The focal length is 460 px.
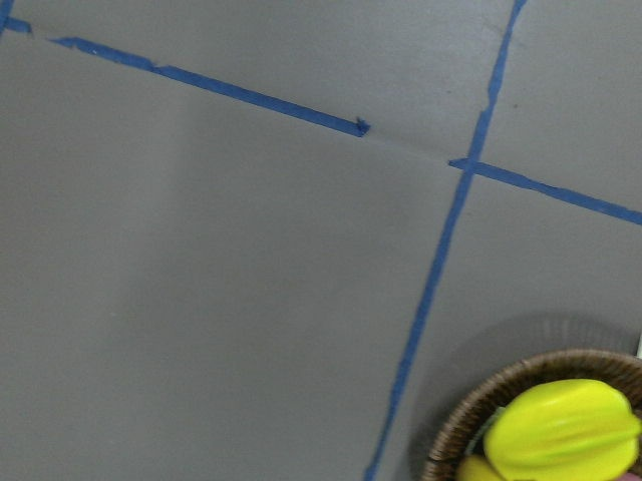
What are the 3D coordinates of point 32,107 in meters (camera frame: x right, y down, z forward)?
(-0.231, -0.105, 0.369)

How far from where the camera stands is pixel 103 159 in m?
0.37

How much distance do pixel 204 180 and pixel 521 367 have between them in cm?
27.4

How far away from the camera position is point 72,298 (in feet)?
1.20

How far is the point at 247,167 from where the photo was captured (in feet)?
1.22

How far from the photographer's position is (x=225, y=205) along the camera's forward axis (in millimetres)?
370

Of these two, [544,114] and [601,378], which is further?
[544,114]

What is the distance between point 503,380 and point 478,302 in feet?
0.22

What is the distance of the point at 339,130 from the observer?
373 mm

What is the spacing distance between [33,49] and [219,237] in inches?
8.38

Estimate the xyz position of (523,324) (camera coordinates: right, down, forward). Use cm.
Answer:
(16.0, 6.8, 37.0)

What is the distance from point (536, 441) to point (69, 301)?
1.170ft

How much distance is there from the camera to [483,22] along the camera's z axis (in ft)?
1.24

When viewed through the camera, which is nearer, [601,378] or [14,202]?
[601,378]

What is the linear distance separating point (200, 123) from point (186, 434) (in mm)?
247

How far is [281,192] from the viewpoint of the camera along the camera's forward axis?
371 millimetres

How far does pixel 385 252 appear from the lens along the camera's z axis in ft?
1.22

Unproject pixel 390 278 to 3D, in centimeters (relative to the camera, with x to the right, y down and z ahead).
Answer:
(5.5, 3.1, 37.0)

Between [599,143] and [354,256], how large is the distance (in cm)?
21.8

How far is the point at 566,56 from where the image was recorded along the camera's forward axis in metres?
0.38
